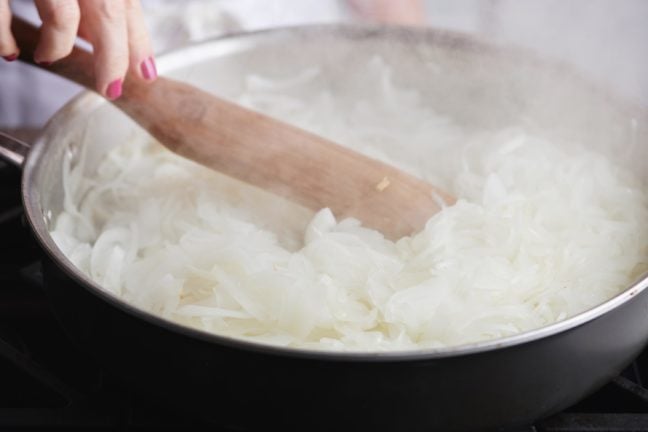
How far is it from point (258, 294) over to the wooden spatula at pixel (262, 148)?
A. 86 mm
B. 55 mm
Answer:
A
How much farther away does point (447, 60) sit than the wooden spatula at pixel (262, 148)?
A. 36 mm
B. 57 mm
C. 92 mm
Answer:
C
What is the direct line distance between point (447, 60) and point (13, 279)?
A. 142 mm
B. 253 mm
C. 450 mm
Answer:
B
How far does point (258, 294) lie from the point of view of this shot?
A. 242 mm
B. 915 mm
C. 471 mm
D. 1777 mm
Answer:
C
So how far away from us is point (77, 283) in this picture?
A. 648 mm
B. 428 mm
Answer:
B
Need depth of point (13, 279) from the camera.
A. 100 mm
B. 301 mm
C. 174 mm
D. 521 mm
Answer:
D
